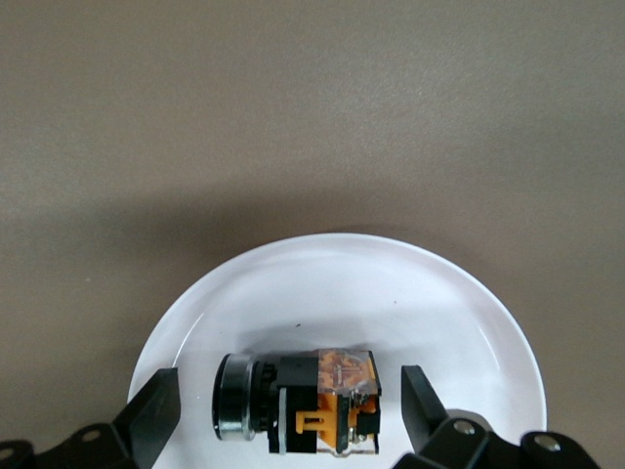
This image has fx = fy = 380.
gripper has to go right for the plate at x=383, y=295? yes
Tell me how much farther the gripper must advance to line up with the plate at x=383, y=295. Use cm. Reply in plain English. Looking down the gripper's axis, the fingertips are behind the plate at x=383, y=295 by 0.9 cm.
